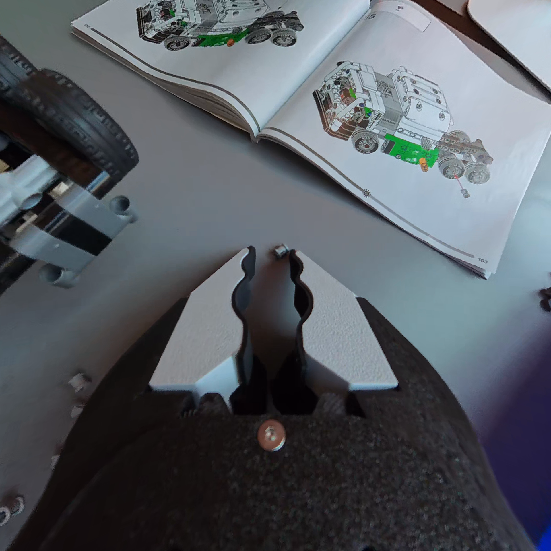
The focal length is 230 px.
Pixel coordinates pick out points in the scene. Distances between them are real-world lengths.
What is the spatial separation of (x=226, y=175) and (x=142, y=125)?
0.078 m

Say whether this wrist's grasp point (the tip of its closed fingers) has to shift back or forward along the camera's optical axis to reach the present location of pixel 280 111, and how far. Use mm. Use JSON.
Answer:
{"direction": "forward", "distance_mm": 21}

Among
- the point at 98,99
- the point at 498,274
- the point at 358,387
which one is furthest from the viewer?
the point at 98,99

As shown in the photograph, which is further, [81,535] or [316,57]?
[316,57]

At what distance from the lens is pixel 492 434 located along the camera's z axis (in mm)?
132

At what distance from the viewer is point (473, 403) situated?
0.445ft

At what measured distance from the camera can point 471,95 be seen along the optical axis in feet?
0.624

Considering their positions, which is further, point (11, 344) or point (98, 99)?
point (98, 99)

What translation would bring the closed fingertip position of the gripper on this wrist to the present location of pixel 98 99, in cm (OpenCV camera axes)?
(-13.8, -12.3, 2.9)

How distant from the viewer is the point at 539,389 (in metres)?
0.139

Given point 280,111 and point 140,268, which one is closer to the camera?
point 140,268

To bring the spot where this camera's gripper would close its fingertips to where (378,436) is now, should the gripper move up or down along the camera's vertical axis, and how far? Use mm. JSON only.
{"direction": "down", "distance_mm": 49}

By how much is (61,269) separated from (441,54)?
297 mm

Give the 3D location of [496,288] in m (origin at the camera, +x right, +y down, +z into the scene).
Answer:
(0.148, 0.009, 0.154)

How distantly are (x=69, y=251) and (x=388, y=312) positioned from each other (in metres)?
0.160

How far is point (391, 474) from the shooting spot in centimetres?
4.4

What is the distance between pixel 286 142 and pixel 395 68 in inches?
4.46

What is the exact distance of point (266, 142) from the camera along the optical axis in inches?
7.00

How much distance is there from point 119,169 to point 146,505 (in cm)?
8.8

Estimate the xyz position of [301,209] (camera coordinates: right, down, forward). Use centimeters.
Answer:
(1.9, -4.7, 16.4)

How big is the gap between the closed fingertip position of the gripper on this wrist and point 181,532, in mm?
129

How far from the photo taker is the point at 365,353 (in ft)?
0.235

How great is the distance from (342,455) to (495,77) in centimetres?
30.9

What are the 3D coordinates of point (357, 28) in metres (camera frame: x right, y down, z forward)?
(0.069, -0.210, 0.196)

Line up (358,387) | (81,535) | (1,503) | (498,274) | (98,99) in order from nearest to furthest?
(81,535)
(358,387)
(1,503)
(498,274)
(98,99)

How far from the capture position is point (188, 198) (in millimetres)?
163

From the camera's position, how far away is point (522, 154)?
7.13 inches
